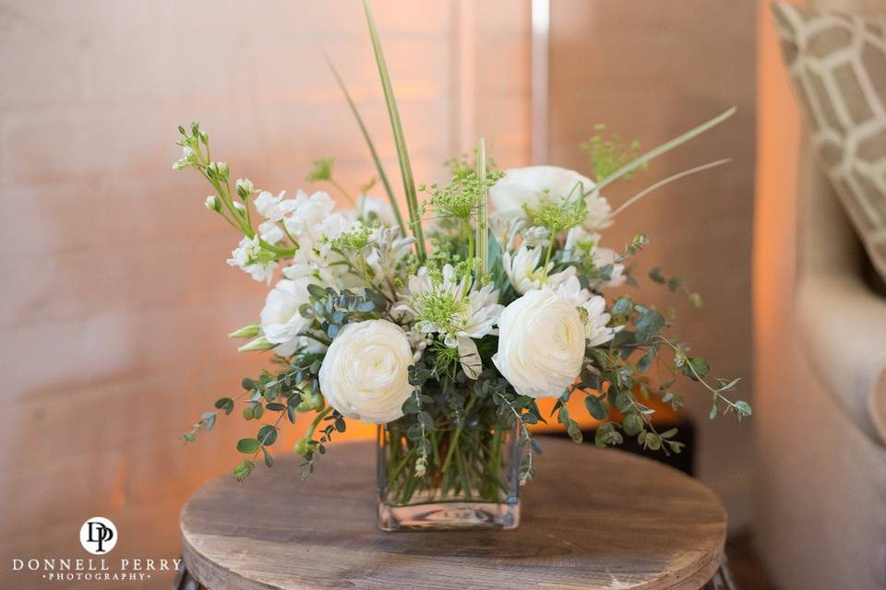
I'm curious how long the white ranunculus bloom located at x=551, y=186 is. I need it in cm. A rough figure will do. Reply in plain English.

From one end to the other, the white ranunculus bloom located at x=551, y=186 is roughly 10 centimetres.

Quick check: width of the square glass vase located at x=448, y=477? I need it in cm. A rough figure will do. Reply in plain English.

To grasp the square glass vase located at x=448, y=477, the gripper must open about 12 centimetres.

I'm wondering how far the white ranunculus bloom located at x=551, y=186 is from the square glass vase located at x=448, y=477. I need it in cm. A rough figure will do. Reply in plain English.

The square glass vase located at x=448, y=477 and the white ranunculus bloom located at x=551, y=186 sit about 27 centimetres from each other.

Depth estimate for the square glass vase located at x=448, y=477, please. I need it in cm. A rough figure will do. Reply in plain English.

The square glass vase located at x=448, y=477 lies at roughly 131 centimetres from the camera.

